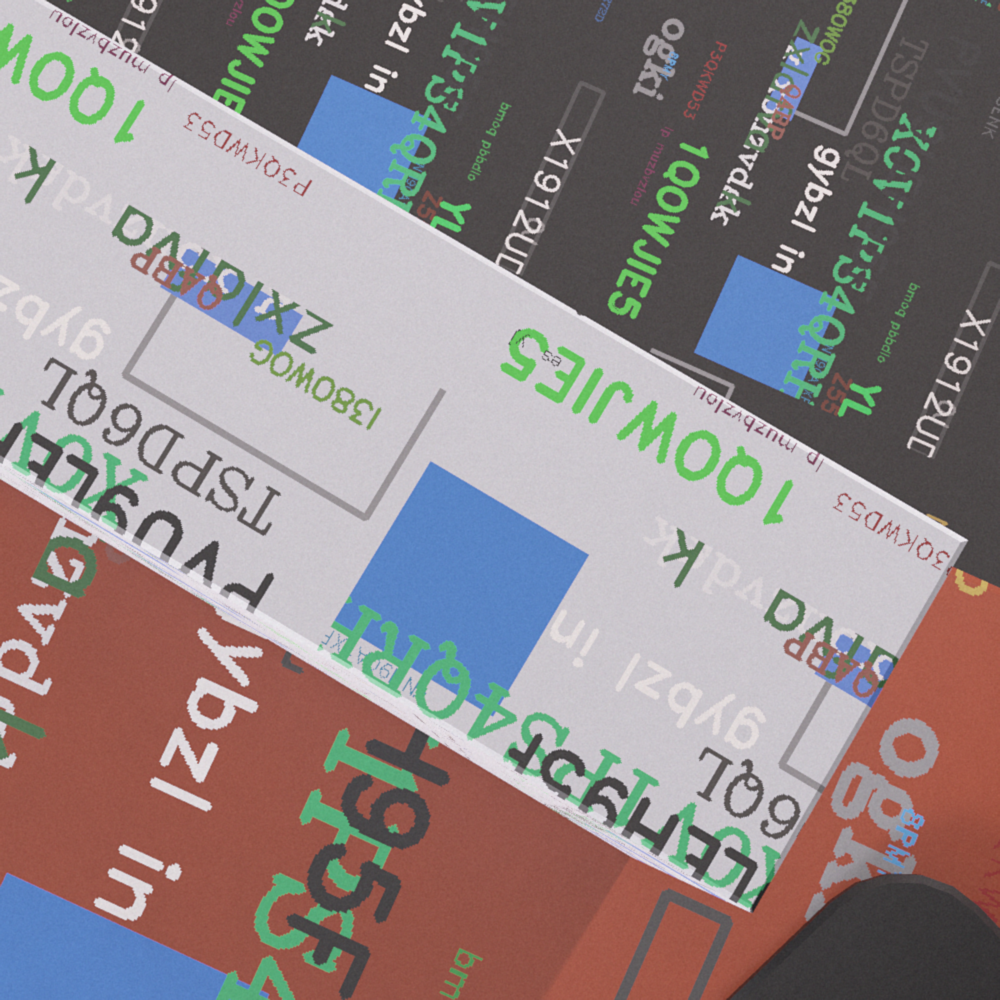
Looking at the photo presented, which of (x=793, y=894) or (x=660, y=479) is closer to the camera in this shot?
(x=660, y=479)

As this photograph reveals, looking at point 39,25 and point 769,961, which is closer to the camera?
point 39,25

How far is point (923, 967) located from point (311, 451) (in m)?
0.334

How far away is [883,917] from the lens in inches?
24.20

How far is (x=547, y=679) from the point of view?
0.326 metres

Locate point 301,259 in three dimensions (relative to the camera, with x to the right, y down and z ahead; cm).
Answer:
(-2.6, -3.2, 33.2)

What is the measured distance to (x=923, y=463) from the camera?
133.6 cm

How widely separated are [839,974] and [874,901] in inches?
0.77

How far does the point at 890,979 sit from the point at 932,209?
2.624ft

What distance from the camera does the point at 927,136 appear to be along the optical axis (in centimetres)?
135.7

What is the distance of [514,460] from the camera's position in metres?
0.329

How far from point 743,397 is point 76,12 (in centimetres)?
41.6

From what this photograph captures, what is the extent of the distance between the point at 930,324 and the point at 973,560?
0.128m

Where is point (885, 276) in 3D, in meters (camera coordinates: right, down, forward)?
(0.206, -0.119, 1.348)

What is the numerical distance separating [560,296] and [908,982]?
2.530 ft

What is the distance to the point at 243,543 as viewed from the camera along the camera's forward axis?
1.076ft

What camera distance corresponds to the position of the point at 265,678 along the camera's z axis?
2.072 feet

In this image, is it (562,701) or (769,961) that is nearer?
(562,701)

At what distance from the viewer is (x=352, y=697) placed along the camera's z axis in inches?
24.84

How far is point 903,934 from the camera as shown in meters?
0.614

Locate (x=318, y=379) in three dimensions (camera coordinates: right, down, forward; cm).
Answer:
(-2.4, -1.6, 33.0)
